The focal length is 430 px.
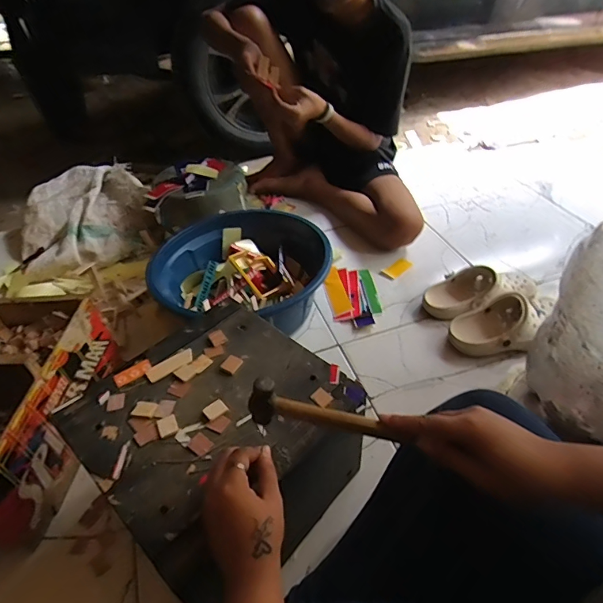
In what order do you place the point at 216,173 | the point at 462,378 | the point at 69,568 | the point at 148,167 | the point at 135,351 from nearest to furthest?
the point at 69,568, the point at 462,378, the point at 135,351, the point at 216,173, the point at 148,167

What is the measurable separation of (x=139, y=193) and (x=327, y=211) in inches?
20.49

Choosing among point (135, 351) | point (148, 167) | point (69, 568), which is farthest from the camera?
point (148, 167)

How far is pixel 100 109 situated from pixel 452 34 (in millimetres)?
1920

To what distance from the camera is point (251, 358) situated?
576 mm

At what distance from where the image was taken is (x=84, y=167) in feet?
4.175

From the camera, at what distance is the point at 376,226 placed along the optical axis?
3.507ft

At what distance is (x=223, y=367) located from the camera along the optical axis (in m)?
0.562

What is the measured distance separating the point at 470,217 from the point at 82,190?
1.101 m

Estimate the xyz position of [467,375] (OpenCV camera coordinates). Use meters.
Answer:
(0.314, 0.139, 0.788)

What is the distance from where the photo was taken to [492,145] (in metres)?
1.592

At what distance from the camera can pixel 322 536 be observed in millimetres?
597

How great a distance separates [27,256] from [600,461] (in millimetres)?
1278

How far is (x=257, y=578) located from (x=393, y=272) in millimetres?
758

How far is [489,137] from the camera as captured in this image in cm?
162.6

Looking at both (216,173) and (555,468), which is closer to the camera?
(555,468)

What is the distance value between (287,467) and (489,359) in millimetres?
506

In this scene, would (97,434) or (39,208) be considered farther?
(39,208)

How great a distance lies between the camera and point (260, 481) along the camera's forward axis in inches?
16.23

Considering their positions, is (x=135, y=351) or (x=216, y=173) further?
(x=216, y=173)

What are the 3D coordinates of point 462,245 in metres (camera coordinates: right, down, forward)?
(0.427, -0.148, 1.100)

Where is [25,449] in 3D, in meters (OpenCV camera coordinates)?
(-0.360, 0.194, 0.586)

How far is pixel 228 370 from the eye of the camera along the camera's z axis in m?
0.558
